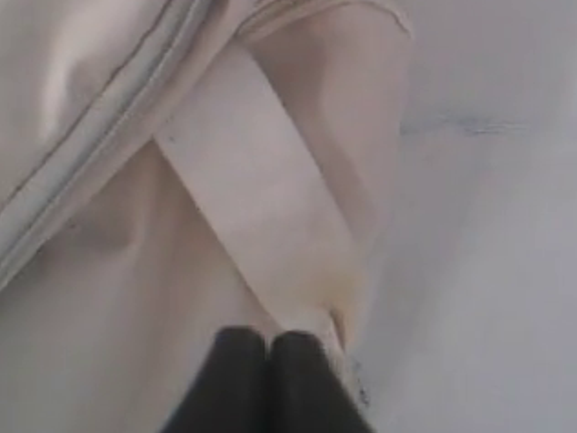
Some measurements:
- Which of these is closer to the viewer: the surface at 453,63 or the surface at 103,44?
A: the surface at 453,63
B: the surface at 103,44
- B
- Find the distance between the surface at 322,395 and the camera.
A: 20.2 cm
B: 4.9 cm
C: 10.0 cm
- C
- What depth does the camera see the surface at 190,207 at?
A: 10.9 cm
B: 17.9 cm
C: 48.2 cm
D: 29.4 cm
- D
